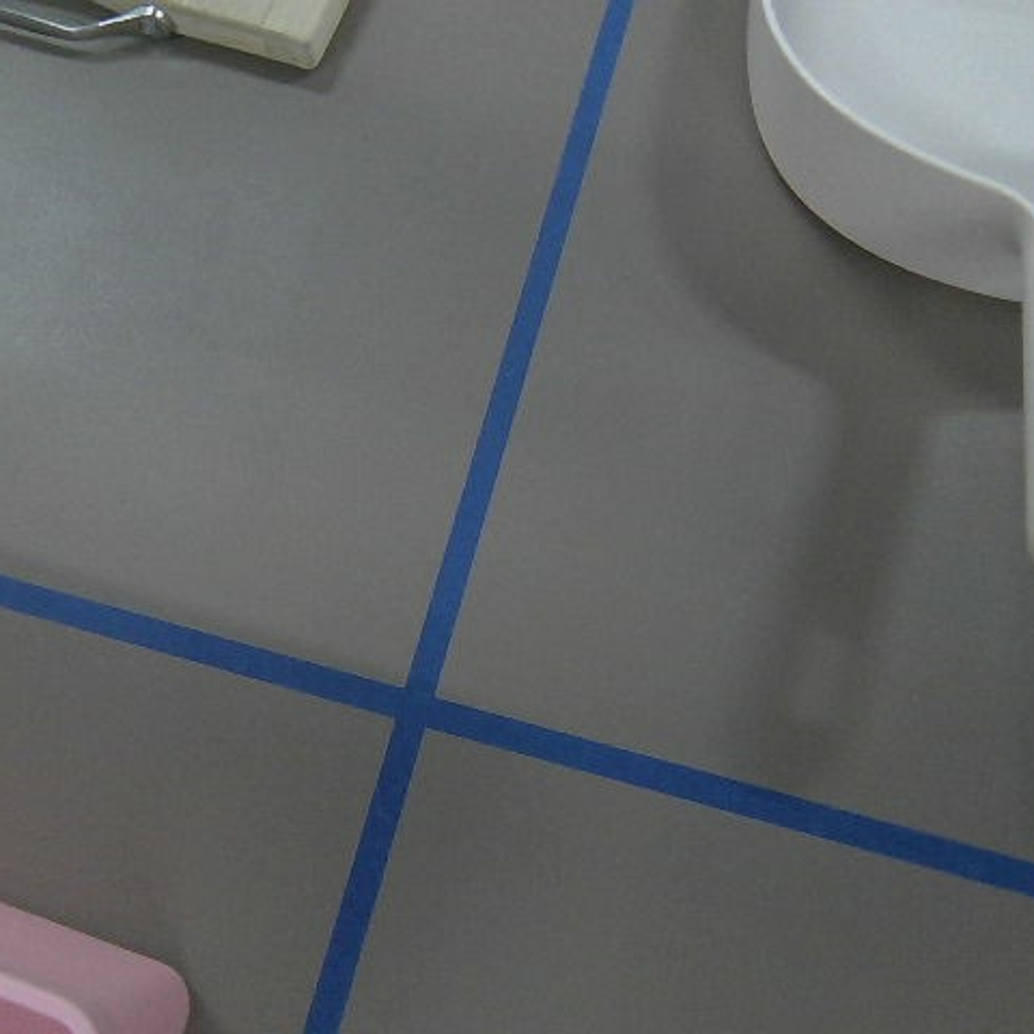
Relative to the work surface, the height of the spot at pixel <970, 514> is 0.0 centimeters.
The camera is 32.0 centimeters above the work surface.
